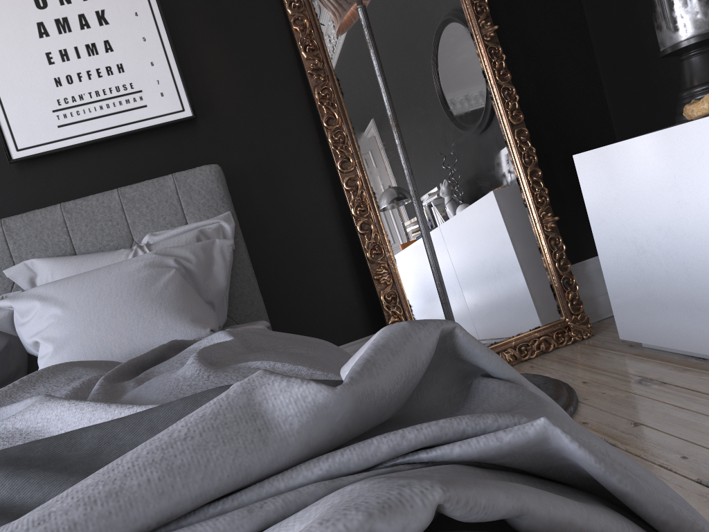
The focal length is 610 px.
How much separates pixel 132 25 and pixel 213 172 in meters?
0.72

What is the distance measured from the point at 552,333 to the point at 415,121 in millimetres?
1222

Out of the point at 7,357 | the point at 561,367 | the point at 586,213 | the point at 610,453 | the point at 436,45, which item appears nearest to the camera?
the point at 610,453

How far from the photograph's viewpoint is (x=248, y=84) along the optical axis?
111 inches

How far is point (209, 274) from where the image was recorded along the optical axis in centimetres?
229

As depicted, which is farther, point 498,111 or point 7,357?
point 498,111

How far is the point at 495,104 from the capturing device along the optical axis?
9.86 feet

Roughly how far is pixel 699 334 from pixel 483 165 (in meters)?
1.22

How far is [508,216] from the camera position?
2993 millimetres

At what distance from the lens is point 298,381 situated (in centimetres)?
59

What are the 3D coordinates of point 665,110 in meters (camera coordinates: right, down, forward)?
(1.49, -0.80, 2.94)

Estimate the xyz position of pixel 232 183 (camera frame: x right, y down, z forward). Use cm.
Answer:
(-56, -43, 281)

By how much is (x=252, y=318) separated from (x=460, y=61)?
5.22 feet

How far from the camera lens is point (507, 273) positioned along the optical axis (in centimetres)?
297

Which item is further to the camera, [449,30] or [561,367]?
[449,30]

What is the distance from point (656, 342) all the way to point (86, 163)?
2.51m

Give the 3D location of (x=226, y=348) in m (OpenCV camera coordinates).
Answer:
(-0.30, 0.17, 1.44)

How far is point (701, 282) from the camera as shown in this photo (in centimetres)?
218

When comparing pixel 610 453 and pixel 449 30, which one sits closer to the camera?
pixel 610 453

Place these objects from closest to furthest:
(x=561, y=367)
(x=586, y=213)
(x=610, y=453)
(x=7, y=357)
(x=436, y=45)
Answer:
(x=610, y=453), (x=7, y=357), (x=561, y=367), (x=436, y=45), (x=586, y=213)

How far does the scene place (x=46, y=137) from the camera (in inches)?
101

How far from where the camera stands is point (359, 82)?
2.86 m

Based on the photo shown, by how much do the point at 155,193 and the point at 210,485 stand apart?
88.3 inches
